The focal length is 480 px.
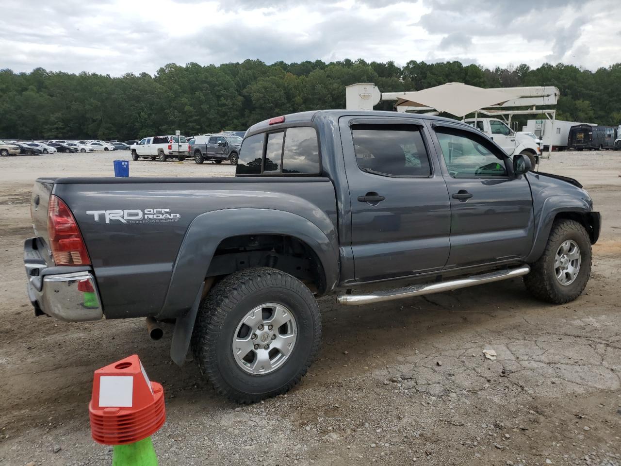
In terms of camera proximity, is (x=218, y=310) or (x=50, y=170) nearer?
(x=218, y=310)

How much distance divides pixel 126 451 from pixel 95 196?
4.69ft

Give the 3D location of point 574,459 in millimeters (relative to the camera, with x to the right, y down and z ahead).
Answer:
(1400, 1201, 2537)

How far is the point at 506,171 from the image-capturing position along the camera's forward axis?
4.55 metres

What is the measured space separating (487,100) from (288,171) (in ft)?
39.9

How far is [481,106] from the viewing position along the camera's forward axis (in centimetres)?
1428

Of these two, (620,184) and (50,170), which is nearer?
(620,184)

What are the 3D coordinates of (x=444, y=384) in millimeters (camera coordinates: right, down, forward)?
(941, 1063, 3352)

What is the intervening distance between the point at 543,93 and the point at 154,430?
77.3 ft

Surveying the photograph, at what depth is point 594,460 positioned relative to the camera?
252cm

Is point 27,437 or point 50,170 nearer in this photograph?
point 27,437

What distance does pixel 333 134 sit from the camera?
3662mm

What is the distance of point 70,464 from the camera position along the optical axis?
2557 millimetres

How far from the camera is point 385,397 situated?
10.5 ft

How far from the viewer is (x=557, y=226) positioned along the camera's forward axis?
4836 millimetres

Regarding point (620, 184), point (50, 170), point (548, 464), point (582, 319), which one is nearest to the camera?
point (548, 464)

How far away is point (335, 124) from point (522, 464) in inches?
100

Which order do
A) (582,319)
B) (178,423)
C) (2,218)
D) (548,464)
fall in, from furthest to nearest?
(2,218), (582,319), (178,423), (548,464)

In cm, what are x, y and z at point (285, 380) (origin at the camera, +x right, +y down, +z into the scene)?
(-17, 100, 323)

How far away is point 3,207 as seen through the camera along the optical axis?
40.6 feet

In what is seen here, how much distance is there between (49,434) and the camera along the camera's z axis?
9.33 ft

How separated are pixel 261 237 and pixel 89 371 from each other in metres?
1.71

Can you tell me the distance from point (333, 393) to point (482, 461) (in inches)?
42.0
